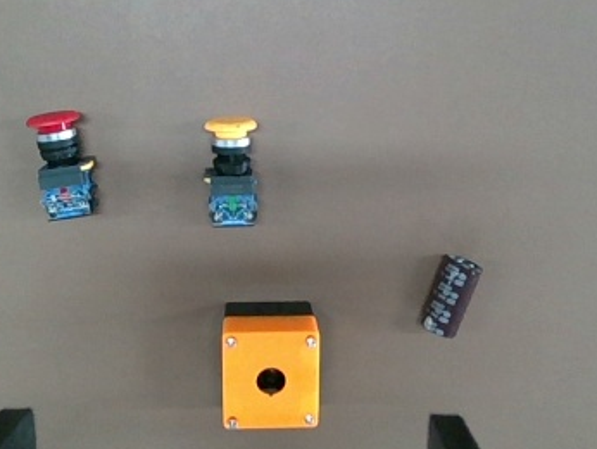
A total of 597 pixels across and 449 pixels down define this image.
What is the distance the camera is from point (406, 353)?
0.575m

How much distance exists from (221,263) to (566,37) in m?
0.324

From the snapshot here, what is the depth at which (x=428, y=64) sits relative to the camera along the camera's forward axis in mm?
511

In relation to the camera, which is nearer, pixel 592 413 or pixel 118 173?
pixel 118 173

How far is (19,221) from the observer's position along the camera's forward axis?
0.519 metres

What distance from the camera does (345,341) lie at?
1.863ft

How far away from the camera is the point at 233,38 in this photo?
1.623 ft

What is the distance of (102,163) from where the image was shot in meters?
0.512

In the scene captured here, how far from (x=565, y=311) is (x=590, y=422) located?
0.365 feet

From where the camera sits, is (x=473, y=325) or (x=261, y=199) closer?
(x=261, y=199)

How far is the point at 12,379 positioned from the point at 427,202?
0.371 m

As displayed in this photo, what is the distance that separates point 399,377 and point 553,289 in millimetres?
149

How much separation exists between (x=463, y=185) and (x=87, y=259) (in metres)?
0.307

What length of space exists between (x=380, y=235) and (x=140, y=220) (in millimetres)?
192

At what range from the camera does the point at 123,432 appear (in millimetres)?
575

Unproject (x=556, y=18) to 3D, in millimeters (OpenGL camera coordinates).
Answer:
(199, 159, -510)

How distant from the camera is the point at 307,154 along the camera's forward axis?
523 millimetres

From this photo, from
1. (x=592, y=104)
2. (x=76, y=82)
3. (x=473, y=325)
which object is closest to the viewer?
(x=76, y=82)

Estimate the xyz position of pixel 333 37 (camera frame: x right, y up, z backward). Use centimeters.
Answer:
(2.7, 14.2, -50.0)

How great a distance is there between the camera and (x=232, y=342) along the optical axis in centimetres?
49.1

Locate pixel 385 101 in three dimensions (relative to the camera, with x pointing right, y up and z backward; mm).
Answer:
(67, 96, -516)

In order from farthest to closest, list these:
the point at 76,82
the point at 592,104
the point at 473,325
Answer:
the point at 473,325, the point at 592,104, the point at 76,82

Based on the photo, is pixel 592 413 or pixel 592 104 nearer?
pixel 592 104
